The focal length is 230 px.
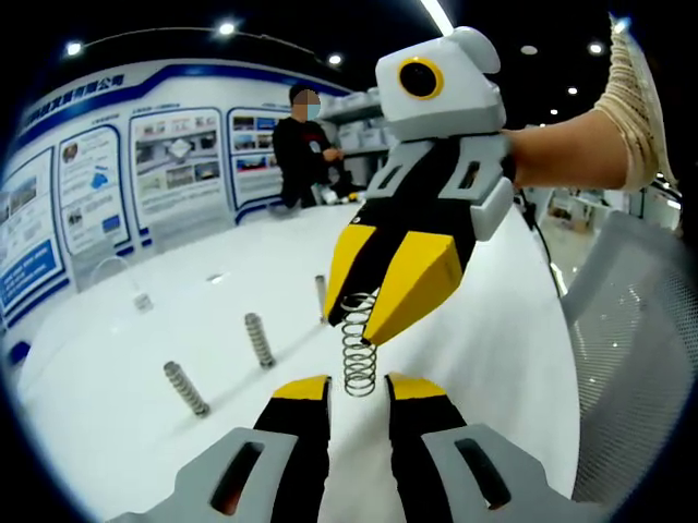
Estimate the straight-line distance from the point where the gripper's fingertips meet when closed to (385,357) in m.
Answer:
0.10

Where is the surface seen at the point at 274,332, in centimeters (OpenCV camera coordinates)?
(-9.2, 7.7, 25.2)

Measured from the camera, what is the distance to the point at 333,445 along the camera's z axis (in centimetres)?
12.4

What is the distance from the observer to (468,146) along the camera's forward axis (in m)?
0.11

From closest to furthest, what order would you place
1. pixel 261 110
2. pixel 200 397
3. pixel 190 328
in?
pixel 200 397
pixel 190 328
pixel 261 110

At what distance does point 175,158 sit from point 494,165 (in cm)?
227.3

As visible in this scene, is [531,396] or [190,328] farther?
[190,328]

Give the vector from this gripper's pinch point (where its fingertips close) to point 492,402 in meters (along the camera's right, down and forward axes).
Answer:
(0.106, 0.048, 0.020)

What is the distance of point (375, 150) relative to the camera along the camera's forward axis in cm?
241.2

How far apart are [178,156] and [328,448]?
228.3 cm

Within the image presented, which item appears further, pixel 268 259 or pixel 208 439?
pixel 268 259

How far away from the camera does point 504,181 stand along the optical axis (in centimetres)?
8.5

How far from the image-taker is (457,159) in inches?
4.47

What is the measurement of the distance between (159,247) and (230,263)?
1.894ft

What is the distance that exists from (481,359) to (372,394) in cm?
10.8

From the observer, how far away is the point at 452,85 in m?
0.09

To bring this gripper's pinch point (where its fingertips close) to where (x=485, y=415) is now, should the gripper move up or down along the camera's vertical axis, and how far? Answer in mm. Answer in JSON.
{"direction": "down", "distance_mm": 53}

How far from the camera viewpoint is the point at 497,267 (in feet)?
1.20

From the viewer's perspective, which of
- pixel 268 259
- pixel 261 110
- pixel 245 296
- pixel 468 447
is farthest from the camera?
pixel 261 110

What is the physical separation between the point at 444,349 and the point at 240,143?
248.5 cm

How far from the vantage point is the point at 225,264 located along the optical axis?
505mm

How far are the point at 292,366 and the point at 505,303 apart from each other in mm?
272

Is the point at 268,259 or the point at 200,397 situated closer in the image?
the point at 200,397

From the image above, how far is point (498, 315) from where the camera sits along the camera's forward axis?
240mm

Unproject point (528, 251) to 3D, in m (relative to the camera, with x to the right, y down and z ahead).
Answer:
(0.409, -0.038, 0.429)

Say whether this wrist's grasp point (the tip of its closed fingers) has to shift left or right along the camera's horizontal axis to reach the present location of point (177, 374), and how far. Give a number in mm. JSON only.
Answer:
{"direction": "left", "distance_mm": 132}

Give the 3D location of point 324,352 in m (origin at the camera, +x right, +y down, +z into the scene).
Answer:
(-0.029, 0.085, 0.218)
